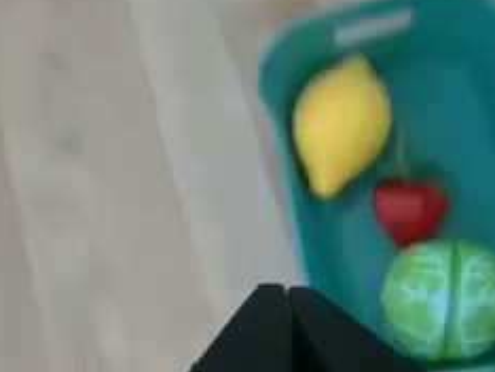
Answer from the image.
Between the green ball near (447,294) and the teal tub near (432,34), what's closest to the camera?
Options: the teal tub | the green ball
the green ball

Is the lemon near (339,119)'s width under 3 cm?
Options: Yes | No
No

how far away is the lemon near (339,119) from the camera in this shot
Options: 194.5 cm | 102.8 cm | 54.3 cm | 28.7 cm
28.7 cm

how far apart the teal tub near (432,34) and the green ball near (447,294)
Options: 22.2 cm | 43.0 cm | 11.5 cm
11.5 cm

